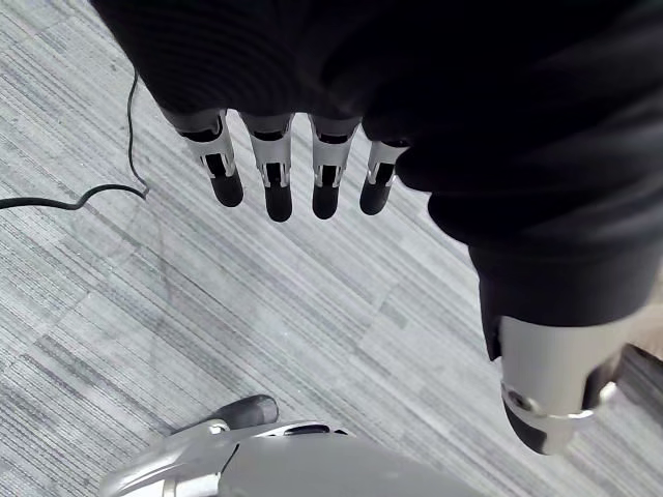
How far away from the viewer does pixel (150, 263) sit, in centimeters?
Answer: approximately 54.4 cm
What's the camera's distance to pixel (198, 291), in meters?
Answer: approximately 0.560 m
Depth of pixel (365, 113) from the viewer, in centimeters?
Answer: approximately 6.3 cm
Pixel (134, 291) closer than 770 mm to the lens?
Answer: yes
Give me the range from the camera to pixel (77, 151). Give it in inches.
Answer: approximately 21.0 in
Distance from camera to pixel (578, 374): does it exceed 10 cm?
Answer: no
